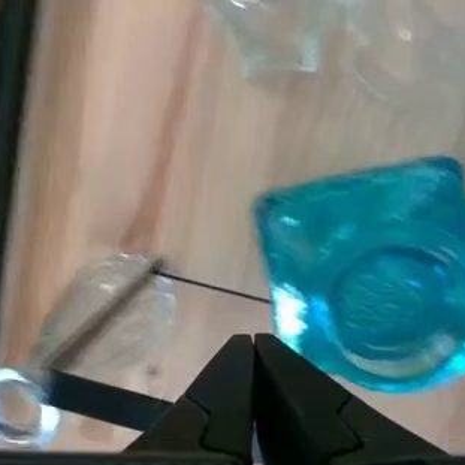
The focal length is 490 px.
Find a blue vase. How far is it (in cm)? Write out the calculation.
Pixel: (383, 301)
Endpoints: (353, 172), (401, 391)
Span in the image = √((401 - 353)² + (391 - 172)²) = 224 px
Actual span ≈ 6.4 cm
Depth = focal length × actual span / span in the image = 490 × 6.4 / 224 = 14.0 cm
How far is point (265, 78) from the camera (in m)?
0.232
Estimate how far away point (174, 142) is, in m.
0.287
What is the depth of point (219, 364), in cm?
8.7
